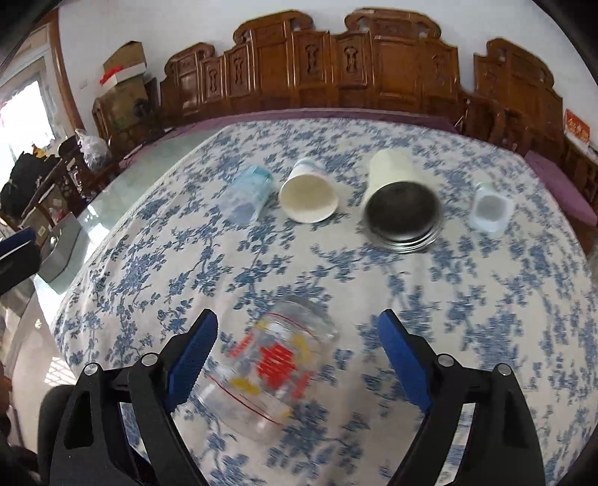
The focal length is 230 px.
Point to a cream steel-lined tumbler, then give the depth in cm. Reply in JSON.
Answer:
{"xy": [402, 203], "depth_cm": 24.6}

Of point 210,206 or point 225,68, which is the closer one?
point 210,206

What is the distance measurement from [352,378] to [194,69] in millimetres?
1922

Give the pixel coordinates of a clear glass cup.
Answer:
(267, 368)

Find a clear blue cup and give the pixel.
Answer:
(247, 198)

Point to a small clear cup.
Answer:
[490, 209]

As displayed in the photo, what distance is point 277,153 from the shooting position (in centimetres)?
46.4

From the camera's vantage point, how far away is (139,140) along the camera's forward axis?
131.6 centimetres

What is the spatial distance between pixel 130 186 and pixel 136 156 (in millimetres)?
910

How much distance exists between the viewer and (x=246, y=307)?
0.230 metres

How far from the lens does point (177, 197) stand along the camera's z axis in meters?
0.406

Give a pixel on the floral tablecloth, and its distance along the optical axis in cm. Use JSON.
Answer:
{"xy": [336, 276], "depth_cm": 24.0}

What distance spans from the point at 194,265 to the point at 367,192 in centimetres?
22.8

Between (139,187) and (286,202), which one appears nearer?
(286,202)

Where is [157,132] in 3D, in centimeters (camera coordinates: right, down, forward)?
(-112.0, -95.8, 141.2)

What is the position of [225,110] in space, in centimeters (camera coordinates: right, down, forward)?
(-49.5, -96.3, 130.3)

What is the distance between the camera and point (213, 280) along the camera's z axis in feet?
0.840

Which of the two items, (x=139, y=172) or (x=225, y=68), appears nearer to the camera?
(x=139, y=172)

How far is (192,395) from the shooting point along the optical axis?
0.553ft

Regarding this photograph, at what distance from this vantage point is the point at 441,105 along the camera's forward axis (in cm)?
84.9

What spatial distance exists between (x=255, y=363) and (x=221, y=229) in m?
0.227

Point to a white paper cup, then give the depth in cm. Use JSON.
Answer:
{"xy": [308, 196], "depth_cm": 28.1}

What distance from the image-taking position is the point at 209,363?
0.191m
